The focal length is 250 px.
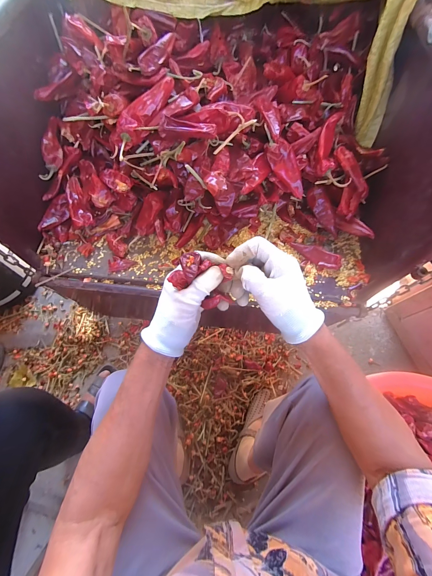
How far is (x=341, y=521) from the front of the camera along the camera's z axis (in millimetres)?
330

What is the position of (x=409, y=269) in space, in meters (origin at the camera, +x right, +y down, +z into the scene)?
(0.230, -0.022, 0.297)

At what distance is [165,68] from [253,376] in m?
0.726

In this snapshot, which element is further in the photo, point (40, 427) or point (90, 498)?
point (40, 427)

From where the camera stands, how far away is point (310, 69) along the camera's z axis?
1.370ft

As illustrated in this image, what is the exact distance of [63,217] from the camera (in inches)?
16.74

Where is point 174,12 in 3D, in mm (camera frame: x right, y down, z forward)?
(-60, -398, 361)

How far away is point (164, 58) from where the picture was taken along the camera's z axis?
1.138ft

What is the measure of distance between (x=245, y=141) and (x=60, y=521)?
21.19 inches

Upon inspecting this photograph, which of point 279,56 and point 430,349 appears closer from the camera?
point 279,56

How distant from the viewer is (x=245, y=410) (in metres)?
0.723

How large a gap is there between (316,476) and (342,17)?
70.1 cm

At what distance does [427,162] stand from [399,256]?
0.117 m

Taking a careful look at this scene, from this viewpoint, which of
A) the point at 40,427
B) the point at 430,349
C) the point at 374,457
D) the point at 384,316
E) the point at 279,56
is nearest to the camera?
the point at 374,457

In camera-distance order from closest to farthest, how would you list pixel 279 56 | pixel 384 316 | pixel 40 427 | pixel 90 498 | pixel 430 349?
pixel 90 498 → pixel 40 427 → pixel 279 56 → pixel 430 349 → pixel 384 316

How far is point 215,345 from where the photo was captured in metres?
0.757

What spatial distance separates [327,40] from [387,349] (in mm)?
827

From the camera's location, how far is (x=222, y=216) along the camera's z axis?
16.85 inches

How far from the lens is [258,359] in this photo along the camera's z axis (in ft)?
2.512

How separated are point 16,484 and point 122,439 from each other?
6.87 inches

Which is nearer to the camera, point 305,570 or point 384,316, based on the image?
point 305,570

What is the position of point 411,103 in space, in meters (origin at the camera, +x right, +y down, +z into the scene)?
(0.267, -0.252, 0.340)

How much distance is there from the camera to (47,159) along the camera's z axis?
389 mm
